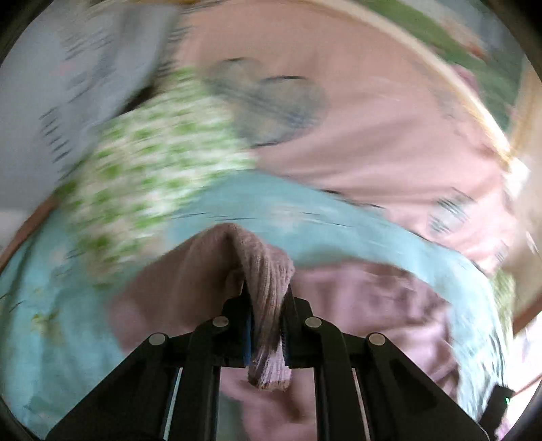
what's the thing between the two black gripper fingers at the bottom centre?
It's a piece of soft, mauve-brown fabric.

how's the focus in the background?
Soft and blurry

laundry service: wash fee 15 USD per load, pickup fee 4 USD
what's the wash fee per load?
The wash fee is 15 USD per load.

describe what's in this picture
A black gripper holds a piece of cloth above a teal surface, with similar cloth lying beyond it and blurry pink and green-and-white checked cushions at the back.

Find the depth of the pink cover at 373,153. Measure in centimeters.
approx. 36.6 centimeters

